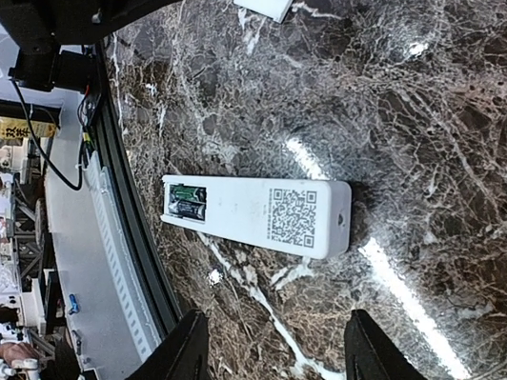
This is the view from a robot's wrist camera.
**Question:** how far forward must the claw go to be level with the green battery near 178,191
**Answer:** The green battery near 178,191 is 12.7cm ahead.

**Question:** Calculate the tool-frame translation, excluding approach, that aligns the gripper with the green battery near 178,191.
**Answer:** Go 6.9cm left and 2.8cm down.

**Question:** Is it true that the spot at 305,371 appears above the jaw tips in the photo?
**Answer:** No.

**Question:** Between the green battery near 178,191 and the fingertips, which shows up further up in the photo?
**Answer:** The green battery near 178,191 is further up in the photo.

